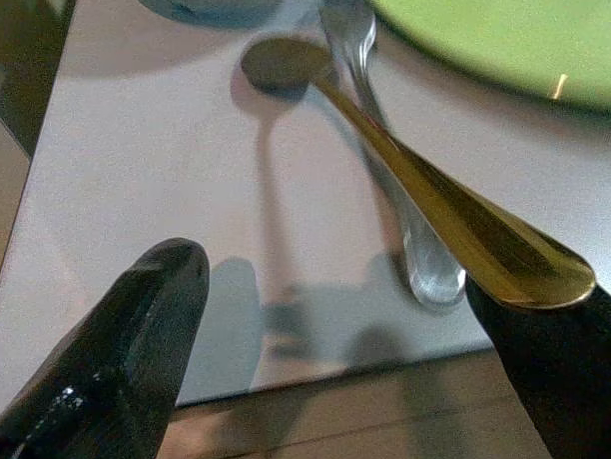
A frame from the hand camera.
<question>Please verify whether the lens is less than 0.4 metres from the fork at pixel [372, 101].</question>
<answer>Yes.</answer>
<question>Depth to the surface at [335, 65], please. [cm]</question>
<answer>16.0 centimetres.</answer>
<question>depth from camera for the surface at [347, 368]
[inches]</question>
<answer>4.0 inches.</answer>
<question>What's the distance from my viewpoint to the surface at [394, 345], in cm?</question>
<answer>10.4 centimetres.</answer>
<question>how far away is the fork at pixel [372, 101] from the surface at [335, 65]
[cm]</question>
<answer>2.4 centimetres.</answer>
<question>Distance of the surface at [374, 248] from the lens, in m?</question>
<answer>0.121 metres.</answer>
